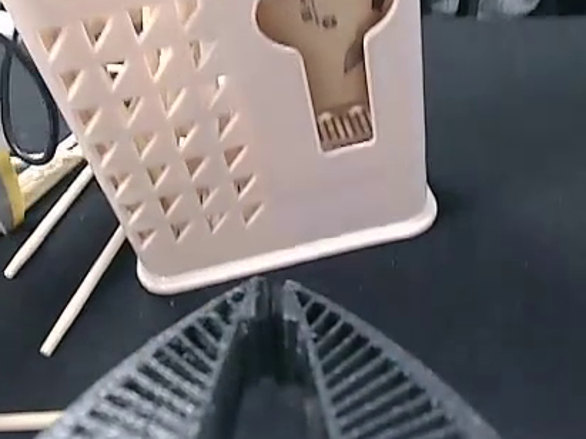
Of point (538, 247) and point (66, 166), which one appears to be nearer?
point (538, 247)

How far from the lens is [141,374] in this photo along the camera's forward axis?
0.337 ft

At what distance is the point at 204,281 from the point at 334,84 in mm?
104

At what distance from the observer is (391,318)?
10.15 inches

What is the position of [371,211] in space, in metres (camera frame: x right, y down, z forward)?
(0.035, -0.004, 0.289)

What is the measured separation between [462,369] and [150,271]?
0.139 m

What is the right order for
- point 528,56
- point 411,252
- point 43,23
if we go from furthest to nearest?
point 528,56, point 411,252, point 43,23

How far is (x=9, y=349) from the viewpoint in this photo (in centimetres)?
27.8

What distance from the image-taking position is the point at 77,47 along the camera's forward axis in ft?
0.713

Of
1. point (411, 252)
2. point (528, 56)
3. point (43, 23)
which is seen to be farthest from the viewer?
point (528, 56)

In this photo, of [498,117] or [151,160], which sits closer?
[151,160]

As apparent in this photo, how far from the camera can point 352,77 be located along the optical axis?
0.820ft

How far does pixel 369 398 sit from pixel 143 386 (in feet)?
0.112

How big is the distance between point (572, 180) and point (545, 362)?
100 mm

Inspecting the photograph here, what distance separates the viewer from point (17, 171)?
0.375m

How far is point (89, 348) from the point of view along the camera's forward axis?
0.888ft

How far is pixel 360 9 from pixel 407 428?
17.4cm

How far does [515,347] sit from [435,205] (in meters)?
0.080

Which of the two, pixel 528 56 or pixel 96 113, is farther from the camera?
pixel 528 56

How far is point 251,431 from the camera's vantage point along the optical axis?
0.233 metres

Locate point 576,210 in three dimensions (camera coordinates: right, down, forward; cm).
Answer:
(12.5, -0.4, 28.2)

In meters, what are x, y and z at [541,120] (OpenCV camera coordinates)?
(0.128, -0.051, 0.329)

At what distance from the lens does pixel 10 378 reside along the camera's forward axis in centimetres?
26.7
